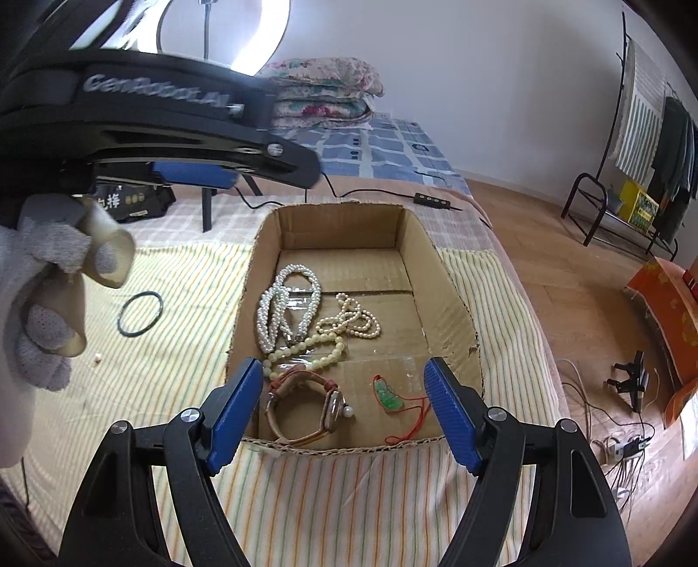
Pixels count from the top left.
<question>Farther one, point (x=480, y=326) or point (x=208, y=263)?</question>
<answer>point (x=208, y=263)</answer>
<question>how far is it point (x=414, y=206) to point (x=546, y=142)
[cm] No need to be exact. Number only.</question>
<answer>160</answer>
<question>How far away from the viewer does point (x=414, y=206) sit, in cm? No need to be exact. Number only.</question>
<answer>46</answer>
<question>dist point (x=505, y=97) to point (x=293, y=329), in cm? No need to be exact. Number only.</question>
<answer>173</answer>
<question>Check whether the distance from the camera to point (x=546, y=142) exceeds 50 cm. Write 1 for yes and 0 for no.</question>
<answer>1</answer>
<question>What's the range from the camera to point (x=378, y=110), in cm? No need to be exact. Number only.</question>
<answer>128</answer>
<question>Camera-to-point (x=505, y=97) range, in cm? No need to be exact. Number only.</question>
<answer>105</answer>
